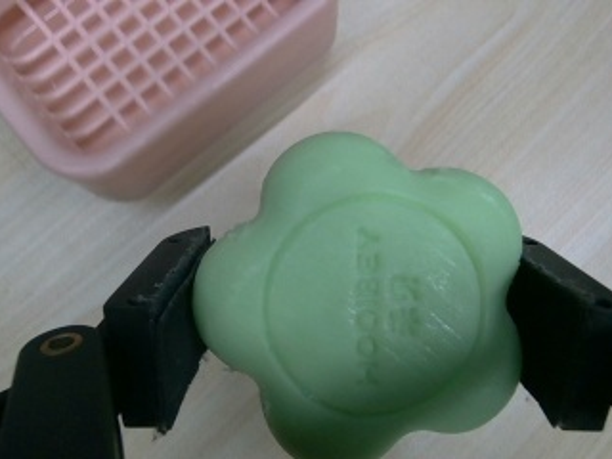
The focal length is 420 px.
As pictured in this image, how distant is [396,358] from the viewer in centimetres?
7.1

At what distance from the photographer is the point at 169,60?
0.502 ft

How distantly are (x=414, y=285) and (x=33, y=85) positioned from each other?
150mm

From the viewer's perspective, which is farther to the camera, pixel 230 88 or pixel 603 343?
pixel 230 88

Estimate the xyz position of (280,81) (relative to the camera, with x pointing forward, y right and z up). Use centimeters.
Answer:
(16.0, -1.0, 5.7)

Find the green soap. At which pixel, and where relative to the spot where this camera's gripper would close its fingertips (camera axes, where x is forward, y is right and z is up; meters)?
[360,303], offset (-0.043, -0.002, -0.006)

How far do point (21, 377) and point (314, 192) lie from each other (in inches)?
1.99

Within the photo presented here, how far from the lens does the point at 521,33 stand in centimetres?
17.4

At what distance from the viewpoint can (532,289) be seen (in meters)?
0.079

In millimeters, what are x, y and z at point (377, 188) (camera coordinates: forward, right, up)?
(70, 12, 7)

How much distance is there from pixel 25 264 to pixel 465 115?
0.601 feet

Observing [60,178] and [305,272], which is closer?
[305,272]

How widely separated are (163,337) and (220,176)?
0.338 feet

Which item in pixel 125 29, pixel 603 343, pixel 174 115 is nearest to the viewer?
pixel 603 343

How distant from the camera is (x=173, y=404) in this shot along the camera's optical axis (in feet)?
0.238

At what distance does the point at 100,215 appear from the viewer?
0.160 m

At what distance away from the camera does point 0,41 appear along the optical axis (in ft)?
0.473

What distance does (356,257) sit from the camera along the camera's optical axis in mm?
69
